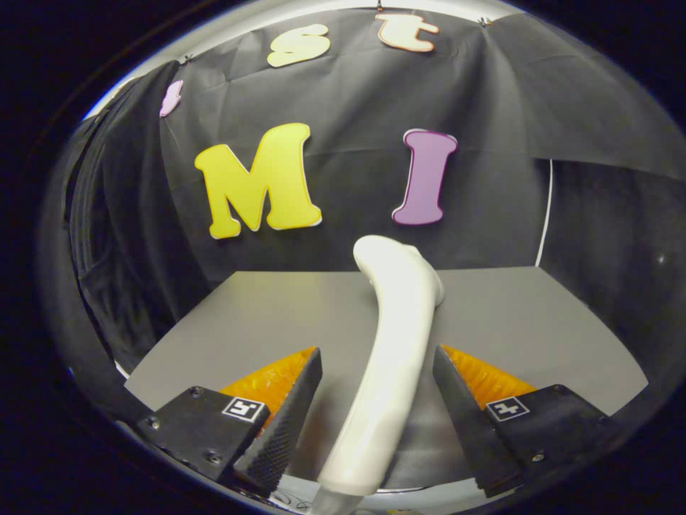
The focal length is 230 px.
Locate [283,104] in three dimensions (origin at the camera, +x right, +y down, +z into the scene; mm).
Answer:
(-184, -463, 462)

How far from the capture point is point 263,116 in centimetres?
47.4

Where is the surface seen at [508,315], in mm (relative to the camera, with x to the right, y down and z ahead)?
(167, 70, 185)

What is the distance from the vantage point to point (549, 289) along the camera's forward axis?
0.680 ft

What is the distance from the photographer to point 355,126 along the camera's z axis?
48.8 centimetres

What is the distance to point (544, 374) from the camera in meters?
0.102

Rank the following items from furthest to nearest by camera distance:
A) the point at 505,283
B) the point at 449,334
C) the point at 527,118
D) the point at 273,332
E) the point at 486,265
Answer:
the point at 486,265, the point at 527,118, the point at 505,283, the point at 273,332, the point at 449,334

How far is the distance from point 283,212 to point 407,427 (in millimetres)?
569

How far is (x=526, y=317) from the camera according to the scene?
175mm

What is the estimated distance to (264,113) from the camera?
0.471 m

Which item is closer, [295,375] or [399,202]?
[295,375]

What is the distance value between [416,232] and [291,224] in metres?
0.347

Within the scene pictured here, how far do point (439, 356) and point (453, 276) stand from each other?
7.34 inches

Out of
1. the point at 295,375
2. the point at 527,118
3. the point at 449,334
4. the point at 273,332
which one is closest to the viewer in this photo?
the point at 295,375

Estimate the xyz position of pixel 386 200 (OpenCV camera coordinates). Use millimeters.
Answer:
(109, -171, 580)

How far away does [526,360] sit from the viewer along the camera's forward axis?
0.124 meters

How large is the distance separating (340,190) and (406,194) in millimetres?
175

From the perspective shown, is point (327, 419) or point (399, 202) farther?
point (399, 202)

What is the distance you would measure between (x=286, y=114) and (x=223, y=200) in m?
0.306

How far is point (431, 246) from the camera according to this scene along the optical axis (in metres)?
0.648

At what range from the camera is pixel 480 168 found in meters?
0.494

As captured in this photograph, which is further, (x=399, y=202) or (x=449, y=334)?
(x=399, y=202)

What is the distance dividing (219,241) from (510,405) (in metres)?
0.720
